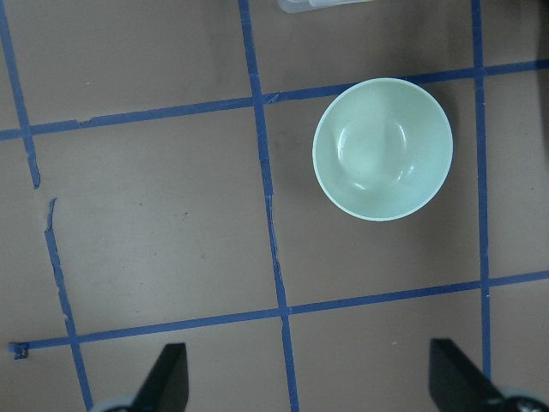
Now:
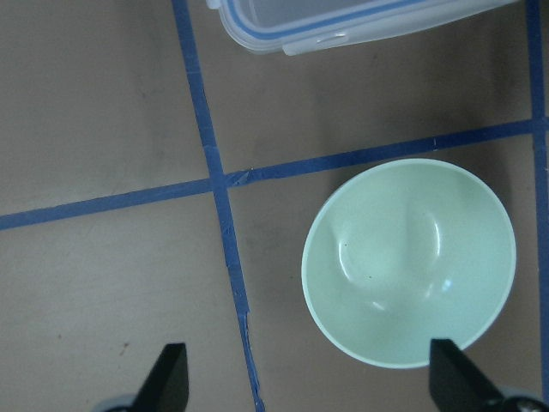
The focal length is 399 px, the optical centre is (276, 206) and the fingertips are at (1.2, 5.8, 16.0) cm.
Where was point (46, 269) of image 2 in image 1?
[134, 154]
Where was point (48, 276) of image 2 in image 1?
[135, 160]
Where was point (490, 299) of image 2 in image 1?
[437, 178]
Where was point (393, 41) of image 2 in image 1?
[380, 8]
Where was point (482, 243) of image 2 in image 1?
[433, 144]
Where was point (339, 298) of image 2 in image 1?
[337, 183]
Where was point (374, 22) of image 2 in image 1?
out of view
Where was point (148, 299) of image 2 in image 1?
[204, 180]
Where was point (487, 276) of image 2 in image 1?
[436, 165]
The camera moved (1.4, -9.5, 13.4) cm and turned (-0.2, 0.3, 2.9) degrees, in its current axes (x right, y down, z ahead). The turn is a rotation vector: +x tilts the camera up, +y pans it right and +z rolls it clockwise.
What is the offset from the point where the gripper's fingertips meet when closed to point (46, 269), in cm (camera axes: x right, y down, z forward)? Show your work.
Same point in image 1: (134, 154)
Lens distortion: small
Without the rotation = (134, 154) rotated by (0.2, -0.3, -2.9) degrees = (129, 160)
Shift in y = 160 - 269 = -109 px
Pixels from centre = 160 - 206 = -46 px
Depth = (focal length · move down - pixels from centre · move ahead) / shift = (399 · (-9.5) - (-46) · 13.4) / (-109) = (-3790.5 - (-616.4)) / (-109) = -3174.1 / (-109) = 29.1 cm
Right of the camera = (x - centre x) · depth / focal length = (46 - 276) · 29.1 / 399 = -16.8 cm
Down from the camera = (y - centre y) · depth / focal length = (269 - 206) · 29.1 / 399 = 4.6 cm
From the fingertips = (right, down, depth) - fingertips = (-16.8, 4.6, 29.1) - (1.2, 5.8, 16.0) = (-18.0, -1.2, 13.1) cm
Between the fingers? no
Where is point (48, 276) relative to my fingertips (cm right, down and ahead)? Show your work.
Same point in image 1: (135, 160)
Lens distortion: small
Without the rotation = (135, 160) rotated by (0.2, -0.3, -2.9) degrees = (130, 166)
Shift in y = 166 - 276 = -110 px
Pixels from centre = 166 - 206 = -40 px
Depth = (focal length · move down - pixels from centre · move ahead) / shift = (399 · (-9.5) - (-40) · 13.4) / (-110) = (-3790.5 - (-536)) / (-110) = -3254.5 / (-110) = 29.6 cm
Right of the camera = (x - centre x) · depth / focal length = (48 - 276) · 29.6 / 399 = -16.9 cm
Down from the camera = (y - centre y) · depth / focal length = (276 - 206) · 29.6 / 399 = 5.2 cm
From the fingertips = (right, down, depth) - fingertips = (-16.9, 5.2, 29.6) - (1.2, 5.8, 16.0) = (-18.1, -0.6, 13.6) cm
Between the fingers? no
